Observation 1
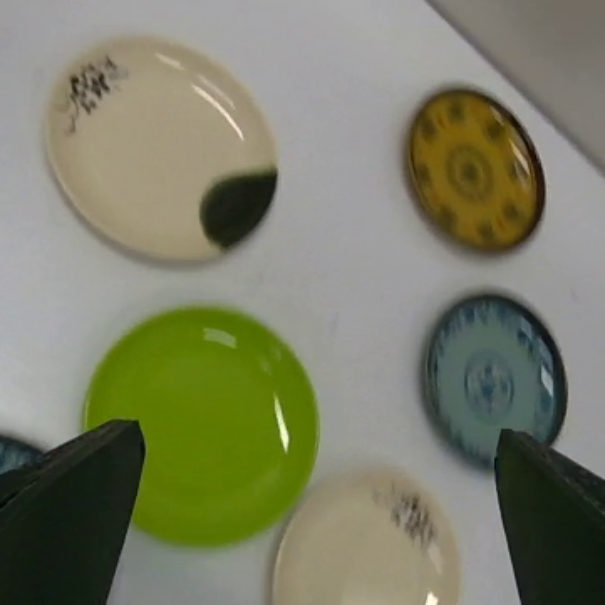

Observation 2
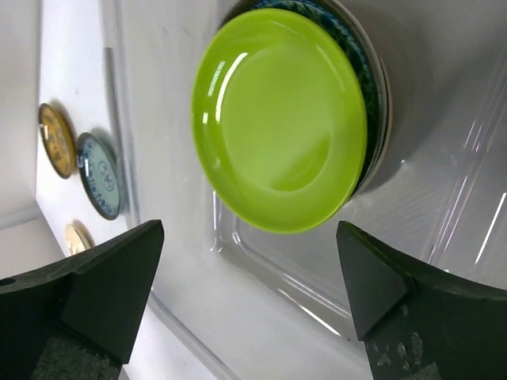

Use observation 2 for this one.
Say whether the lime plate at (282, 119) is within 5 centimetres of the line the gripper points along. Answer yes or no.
yes

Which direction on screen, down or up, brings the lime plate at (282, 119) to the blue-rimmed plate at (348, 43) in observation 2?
up

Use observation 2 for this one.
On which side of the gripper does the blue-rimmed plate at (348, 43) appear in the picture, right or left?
right

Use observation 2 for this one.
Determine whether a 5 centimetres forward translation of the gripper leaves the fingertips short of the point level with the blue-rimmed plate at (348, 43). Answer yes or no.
yes

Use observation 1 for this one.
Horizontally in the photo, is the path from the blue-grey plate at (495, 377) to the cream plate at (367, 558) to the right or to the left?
left

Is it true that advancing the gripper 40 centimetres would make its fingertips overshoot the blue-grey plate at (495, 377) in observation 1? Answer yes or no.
yes

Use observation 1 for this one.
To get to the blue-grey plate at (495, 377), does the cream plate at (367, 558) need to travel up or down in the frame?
up

